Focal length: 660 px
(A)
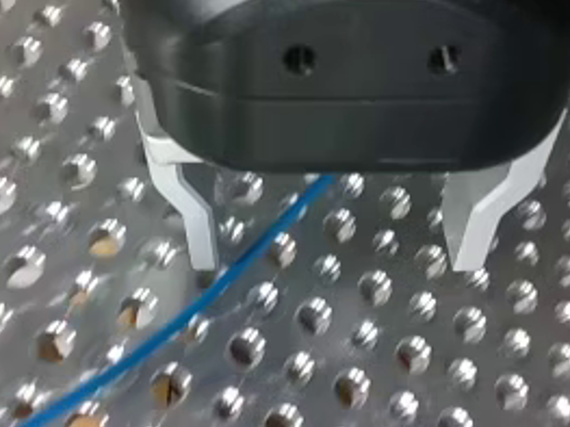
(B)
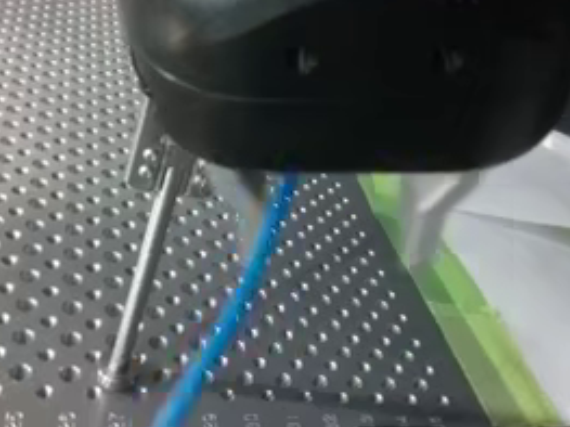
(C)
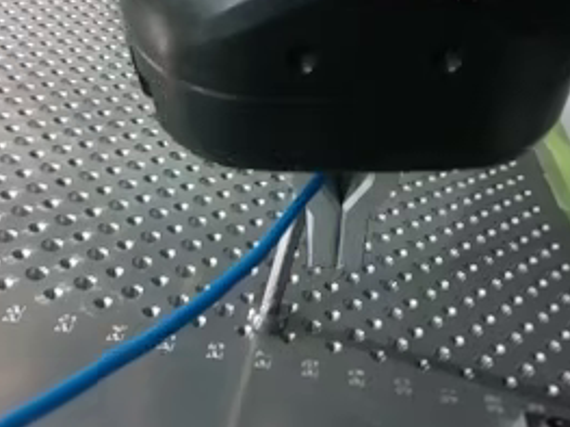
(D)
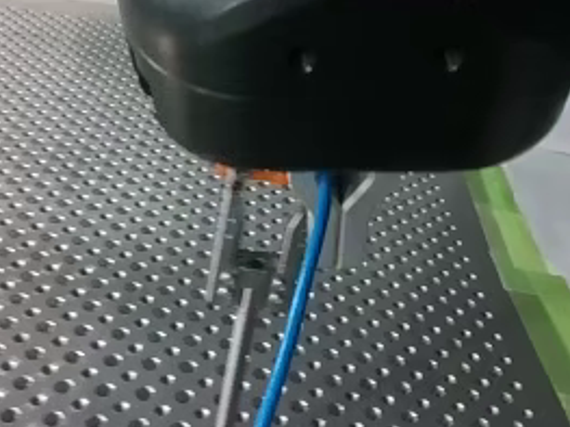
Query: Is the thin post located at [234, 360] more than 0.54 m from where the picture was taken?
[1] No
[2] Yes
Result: [1]
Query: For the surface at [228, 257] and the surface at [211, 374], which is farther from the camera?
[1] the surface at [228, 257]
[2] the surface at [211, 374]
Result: [2]
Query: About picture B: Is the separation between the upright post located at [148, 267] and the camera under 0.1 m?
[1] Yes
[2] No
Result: [2]
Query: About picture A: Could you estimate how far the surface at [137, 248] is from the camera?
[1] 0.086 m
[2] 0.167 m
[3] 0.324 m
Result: [2]
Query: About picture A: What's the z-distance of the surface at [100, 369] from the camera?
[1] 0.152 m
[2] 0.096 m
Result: [1]
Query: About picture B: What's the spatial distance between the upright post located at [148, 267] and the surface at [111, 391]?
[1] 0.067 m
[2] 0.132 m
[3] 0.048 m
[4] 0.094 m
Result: [1]
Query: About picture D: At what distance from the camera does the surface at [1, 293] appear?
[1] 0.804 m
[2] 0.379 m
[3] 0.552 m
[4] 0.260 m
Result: [2]
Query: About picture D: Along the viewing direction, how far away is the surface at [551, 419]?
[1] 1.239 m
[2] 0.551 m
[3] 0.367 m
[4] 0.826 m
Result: [3]
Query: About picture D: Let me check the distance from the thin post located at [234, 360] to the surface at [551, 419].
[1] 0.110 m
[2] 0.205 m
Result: [2]
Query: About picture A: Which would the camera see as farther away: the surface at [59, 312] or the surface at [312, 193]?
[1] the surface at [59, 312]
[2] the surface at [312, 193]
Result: [2]
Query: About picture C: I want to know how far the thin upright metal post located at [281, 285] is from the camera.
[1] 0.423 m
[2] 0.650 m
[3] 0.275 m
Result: [3]
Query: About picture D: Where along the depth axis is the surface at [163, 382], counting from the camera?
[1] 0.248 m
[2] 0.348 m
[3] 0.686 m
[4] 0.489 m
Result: [2]
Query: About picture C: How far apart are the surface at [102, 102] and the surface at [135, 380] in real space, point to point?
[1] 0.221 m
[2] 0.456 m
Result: [1]
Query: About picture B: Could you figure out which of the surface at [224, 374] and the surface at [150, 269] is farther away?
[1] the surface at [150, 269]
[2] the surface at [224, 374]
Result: [2]
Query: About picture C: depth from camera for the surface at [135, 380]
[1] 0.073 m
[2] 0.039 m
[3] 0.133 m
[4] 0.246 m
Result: [4]
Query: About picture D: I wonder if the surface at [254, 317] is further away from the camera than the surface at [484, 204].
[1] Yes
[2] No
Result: [2]
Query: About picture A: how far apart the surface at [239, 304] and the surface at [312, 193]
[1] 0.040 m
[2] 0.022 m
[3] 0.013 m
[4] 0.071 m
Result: [1]
